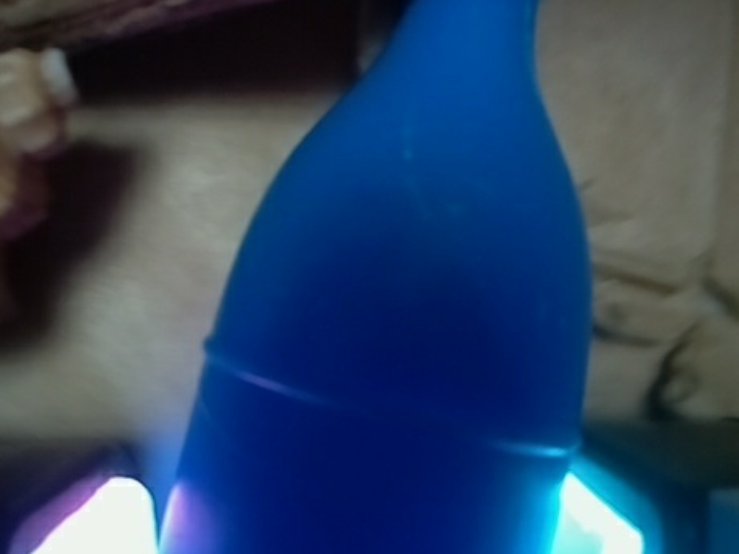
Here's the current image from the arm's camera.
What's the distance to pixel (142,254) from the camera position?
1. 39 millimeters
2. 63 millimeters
2

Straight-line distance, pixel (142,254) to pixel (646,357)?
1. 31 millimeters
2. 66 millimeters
2

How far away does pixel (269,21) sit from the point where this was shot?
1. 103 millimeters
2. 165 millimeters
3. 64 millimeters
3

